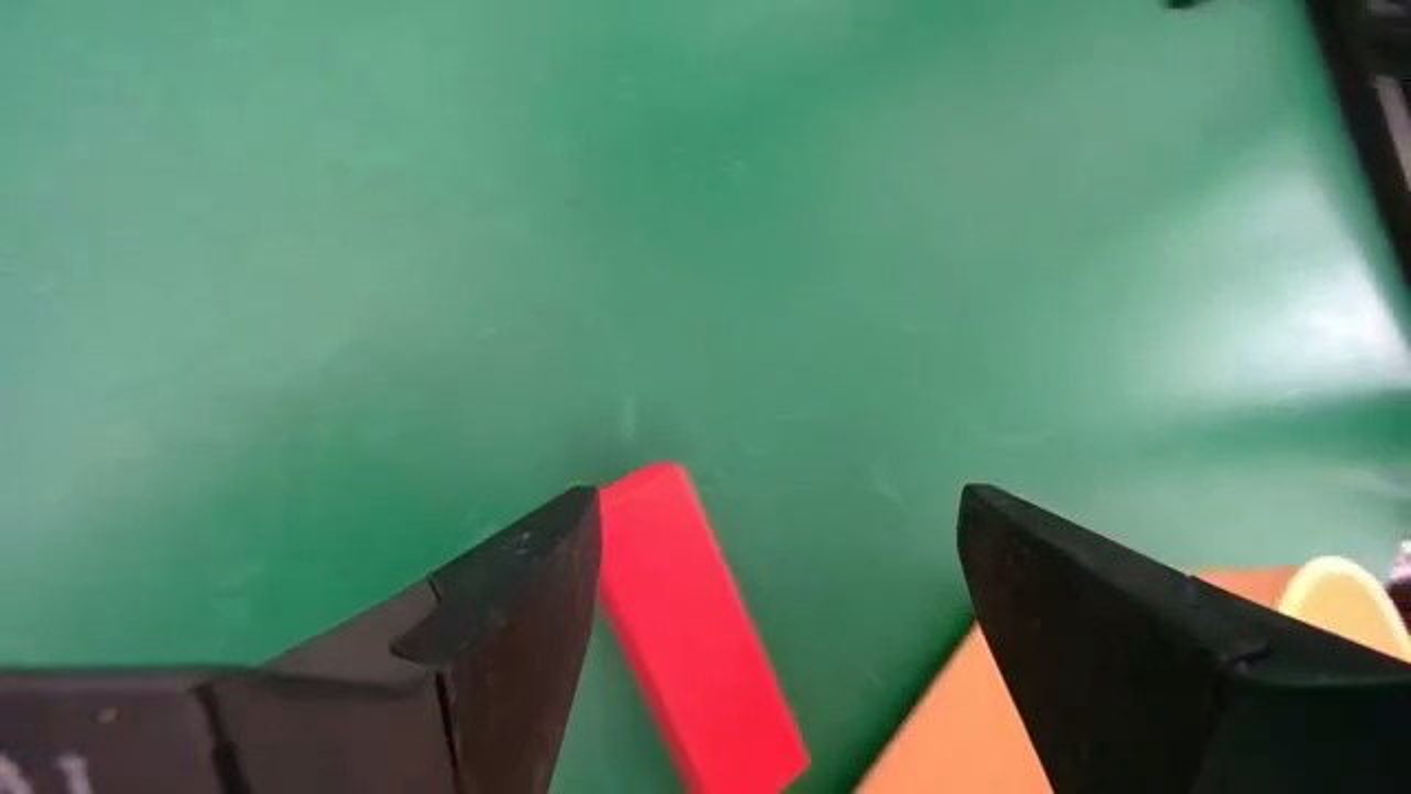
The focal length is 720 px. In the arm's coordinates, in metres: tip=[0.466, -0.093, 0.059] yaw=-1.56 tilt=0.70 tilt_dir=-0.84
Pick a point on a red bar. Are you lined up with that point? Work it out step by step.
Red bar: pixel (695, 629)
Spot straight below the gripper: (651, 514)
Error right in the image ≈ 0.011 m
Error up in the image ≈ -0.024 m
Image right, in the arm's axes = (cos(yaw), sin(yaw)) = (cos(-1.56), sin(-1.56)) = (0.011, -1.000)
Image up, in the arm's axes = (-sin(yaw), cos(yaw)) = (1.000, 0.011)
Move = error right · image right + error up · image up = 0.011 · (0.011, -1.000) + (-0.024) · (1.000, 0.011) = (-0.024, -0.011) m
New position = tip + move = (0.466, -0.093) + (-0.024, -0.011) = (0.442, -0.104) m
Distance to move = √((-0.024)² + (-0.011)²) = 0.026 m
Lined up (within 0.02 m)? 0.026 ≥ 0.02, so no
